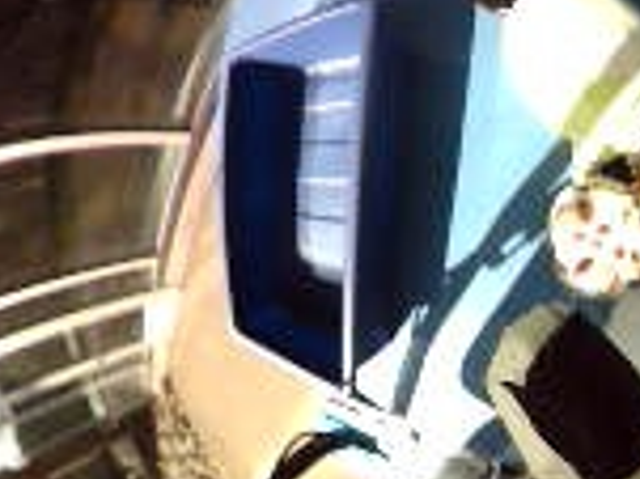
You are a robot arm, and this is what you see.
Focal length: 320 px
Relative to the camera, is point column 226, row 379 farther off than the blue container located at column 298, row 197? Answer: yep
Measure how far the blue container located at column 298, row 197 and point column 201, row 205 are from each other. (Unit: cm) Number only. Answer: 204.8
whats closer to the camera point column 358, row 298 or point column 277, row 95 Answer: point column 358, row 298
Give me the range from the camera to point column 620, row 116. (Unit: cm) Number only. Answer: 16.5
How much distance separates the camera from point column 277, row 137? (Unit: cm) Number only. Answer: 48.1
Camera-to-point column 201, row 205 range? (Unit: cm) Number only. Answer: 234.9
what is distance of point column 451, row 409 to the camera
(Unit: cm) Number only. Answer: 33.4
